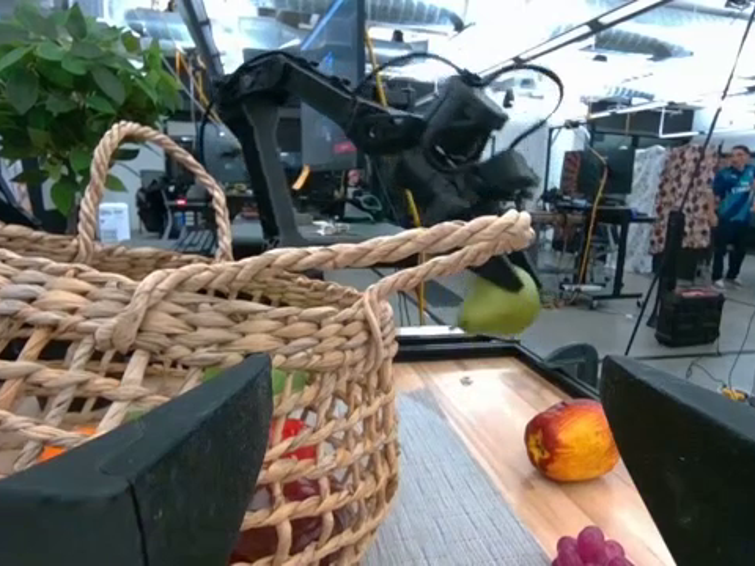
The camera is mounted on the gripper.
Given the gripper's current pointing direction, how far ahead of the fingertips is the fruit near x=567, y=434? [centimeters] 29.0
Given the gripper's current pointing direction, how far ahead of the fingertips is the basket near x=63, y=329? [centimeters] 7.3
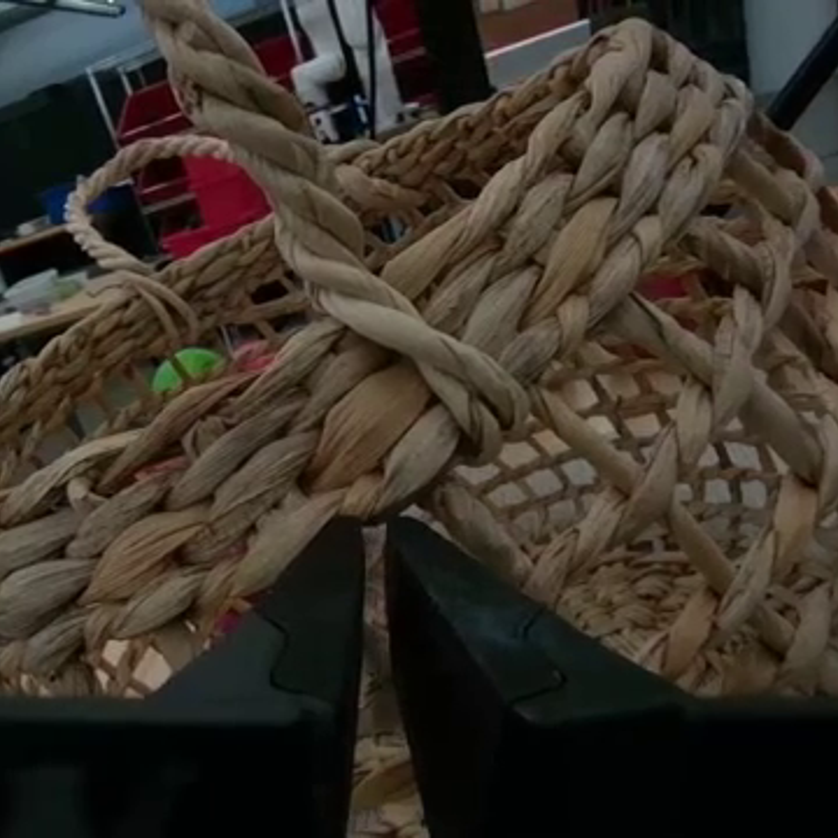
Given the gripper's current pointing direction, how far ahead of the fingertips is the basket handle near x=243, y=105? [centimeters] 2.8
